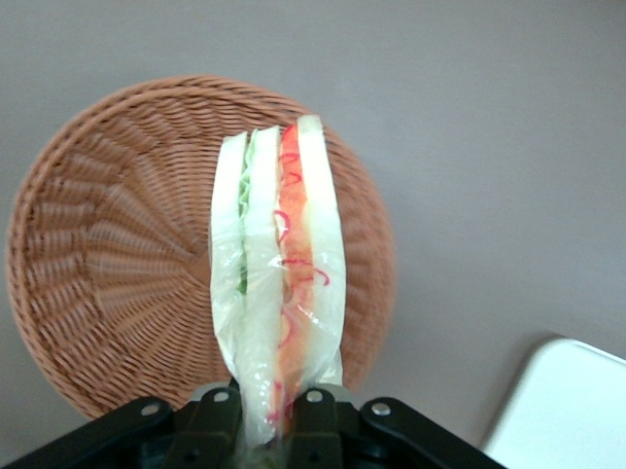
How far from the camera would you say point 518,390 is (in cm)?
36.5

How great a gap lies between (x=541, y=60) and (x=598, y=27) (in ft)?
0.172

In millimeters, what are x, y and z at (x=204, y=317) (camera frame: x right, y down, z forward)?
(-94, 72, 343)

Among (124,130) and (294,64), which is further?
(294,64)

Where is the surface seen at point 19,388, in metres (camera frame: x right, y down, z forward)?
(-0.270, 0.141, 0.361)

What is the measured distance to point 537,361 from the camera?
1.181 ft

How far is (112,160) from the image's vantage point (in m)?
0.319

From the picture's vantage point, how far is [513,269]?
35.6cm

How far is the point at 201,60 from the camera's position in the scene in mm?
333

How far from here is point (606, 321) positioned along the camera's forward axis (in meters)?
0.362

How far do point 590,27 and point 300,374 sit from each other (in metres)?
0.381

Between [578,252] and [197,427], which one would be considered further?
[578,252]

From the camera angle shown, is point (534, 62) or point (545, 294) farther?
point (545, 294)

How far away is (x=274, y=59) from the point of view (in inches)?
13.15

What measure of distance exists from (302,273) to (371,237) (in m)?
0.161

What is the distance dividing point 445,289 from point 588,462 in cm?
21.6

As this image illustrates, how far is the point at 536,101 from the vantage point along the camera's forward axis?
1.118 ft
